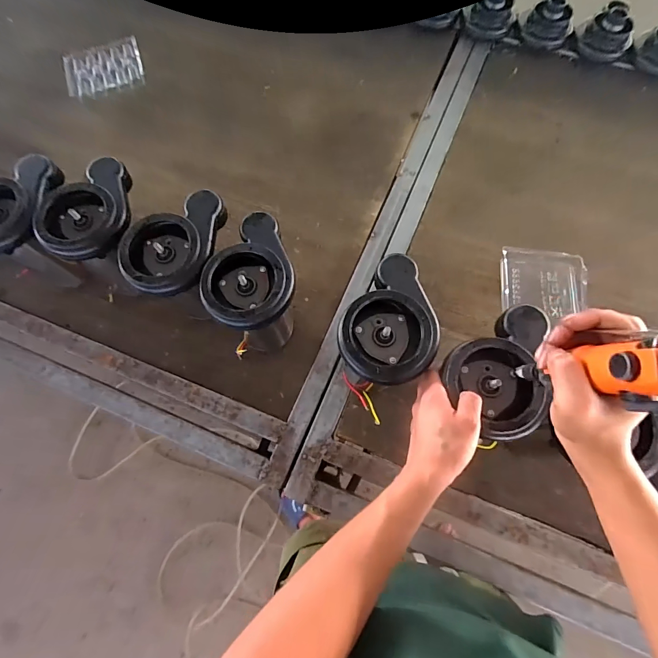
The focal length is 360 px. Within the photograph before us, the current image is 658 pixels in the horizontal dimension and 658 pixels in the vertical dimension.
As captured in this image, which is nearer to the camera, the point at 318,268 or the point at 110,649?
the point at 318,268

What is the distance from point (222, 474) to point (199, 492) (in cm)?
10.3

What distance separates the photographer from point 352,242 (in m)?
0.70

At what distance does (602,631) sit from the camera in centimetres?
46.9

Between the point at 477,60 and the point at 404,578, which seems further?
the point at 477,60

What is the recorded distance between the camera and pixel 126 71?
34.84 inches

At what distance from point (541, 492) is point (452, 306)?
0.31 metres

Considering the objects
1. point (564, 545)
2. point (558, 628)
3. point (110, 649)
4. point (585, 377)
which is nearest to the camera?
point (585, 377)

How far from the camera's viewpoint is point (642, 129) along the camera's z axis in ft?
2.49

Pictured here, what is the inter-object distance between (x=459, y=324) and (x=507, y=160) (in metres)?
0.38

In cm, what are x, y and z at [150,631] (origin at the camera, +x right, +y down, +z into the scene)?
(-60.0, 101.6, 121.6)

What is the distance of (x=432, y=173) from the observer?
0.74m

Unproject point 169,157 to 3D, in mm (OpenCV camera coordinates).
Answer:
(-332, -358, 754)

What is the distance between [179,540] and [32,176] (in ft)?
3.96

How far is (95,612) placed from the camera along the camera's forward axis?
3.827 ft

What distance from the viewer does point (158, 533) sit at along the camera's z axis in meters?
1.26

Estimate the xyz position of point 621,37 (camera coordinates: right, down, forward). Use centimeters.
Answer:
(64.7, -64.6, 80.2)

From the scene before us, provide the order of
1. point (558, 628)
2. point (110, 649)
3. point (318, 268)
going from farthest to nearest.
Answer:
point (110, 649) → point (318, 268) → point (558, 628)

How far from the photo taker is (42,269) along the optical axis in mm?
658

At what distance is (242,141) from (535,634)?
0.94 m

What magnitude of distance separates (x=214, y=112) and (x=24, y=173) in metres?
0.43

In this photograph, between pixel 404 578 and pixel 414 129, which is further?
pixel 414 129

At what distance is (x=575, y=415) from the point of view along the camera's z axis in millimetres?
280
